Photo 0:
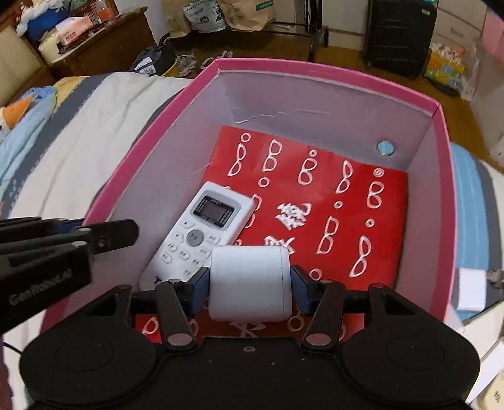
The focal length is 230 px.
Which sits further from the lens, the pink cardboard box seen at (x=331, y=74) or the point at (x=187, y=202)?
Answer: point at (x=187, y=202)
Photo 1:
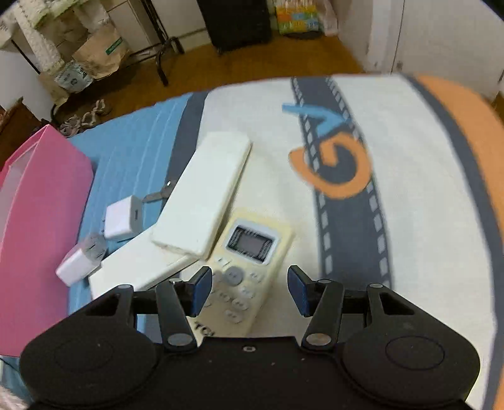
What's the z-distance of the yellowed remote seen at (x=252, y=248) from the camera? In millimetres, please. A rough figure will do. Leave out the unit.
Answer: 177
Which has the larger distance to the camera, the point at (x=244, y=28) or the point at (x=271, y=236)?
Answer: point at (x=244, y=28)
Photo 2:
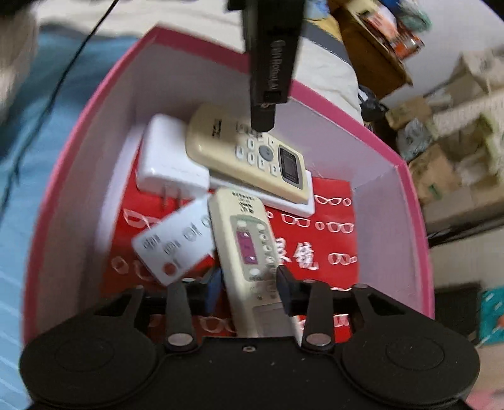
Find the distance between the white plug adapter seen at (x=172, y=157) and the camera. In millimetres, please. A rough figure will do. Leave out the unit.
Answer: 166
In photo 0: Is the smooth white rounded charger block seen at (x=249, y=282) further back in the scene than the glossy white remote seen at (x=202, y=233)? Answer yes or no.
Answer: No
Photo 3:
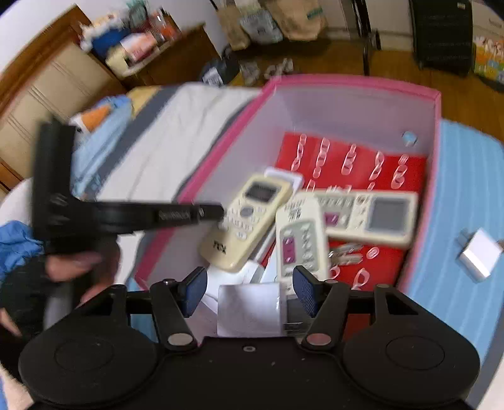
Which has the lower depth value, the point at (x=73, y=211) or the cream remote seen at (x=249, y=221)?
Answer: point at (x=73, y=211)
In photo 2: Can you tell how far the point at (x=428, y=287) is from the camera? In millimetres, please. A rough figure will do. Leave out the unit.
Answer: 197
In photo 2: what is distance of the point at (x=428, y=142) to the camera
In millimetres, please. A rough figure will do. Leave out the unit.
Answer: 1063
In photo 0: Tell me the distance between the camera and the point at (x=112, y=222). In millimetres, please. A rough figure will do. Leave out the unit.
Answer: 132
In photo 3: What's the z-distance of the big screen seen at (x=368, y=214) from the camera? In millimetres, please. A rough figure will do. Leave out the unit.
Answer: 204
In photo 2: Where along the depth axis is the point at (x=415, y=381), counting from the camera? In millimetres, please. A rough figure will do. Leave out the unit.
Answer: 34
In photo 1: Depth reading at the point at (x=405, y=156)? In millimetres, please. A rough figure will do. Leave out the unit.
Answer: 192
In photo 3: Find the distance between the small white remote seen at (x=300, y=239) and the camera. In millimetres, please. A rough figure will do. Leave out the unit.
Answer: 224
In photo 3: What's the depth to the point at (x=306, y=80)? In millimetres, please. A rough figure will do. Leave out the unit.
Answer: 241
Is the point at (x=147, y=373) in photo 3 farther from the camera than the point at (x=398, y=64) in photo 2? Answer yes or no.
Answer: No
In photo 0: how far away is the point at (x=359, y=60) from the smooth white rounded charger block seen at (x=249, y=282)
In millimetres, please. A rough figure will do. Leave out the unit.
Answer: 1484
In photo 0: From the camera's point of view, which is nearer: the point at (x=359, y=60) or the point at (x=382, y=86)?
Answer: point at (x=382, y=86)
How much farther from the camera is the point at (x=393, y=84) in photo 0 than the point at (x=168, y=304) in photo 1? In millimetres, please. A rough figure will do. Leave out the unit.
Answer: 61
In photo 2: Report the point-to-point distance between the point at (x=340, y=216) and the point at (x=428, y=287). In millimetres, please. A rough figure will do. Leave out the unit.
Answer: 141
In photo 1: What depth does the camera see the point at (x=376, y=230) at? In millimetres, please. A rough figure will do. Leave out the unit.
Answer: 173
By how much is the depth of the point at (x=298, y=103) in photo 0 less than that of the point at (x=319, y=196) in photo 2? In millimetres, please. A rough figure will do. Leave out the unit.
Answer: 74
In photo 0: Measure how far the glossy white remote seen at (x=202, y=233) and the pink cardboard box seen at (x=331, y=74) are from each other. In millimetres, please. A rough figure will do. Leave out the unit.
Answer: 170
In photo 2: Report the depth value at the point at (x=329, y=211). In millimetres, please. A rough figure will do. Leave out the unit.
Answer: 273
